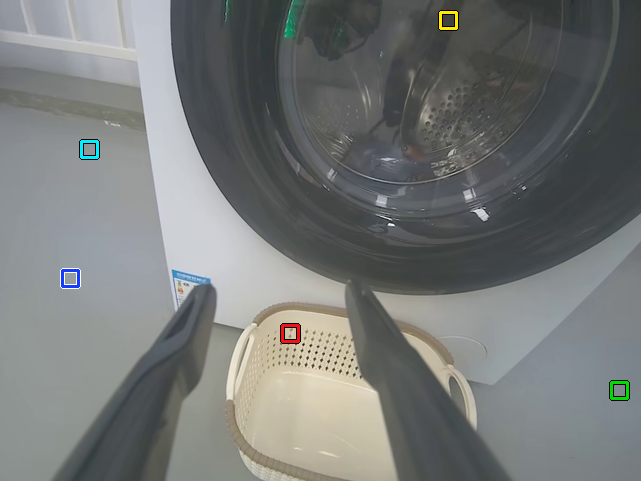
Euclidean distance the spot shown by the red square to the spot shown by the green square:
635 millimeters
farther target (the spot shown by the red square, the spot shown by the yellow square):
The spot shown by the red square
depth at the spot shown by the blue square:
593 millimeters
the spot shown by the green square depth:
640 millimeters
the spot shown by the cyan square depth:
906 millimeters
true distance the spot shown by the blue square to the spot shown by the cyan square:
512 millimeters
